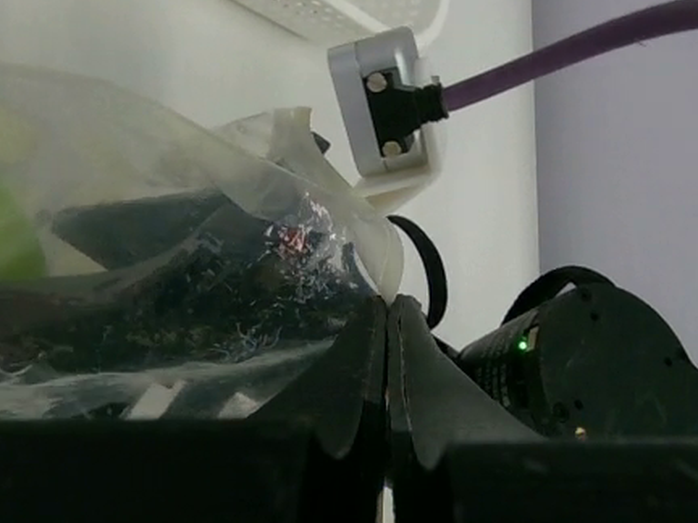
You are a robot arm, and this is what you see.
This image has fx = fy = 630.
farther target (the point at (664,391), the point at (693,473)) ... point at (664,391)
the point at (39,102) vs the point at (155,320) nearer ... point at (155,320)
distance from camera to the point at (231,102) (metres) ... 0.409
the point at (335,262) depth estimate (metres) ... 0.164
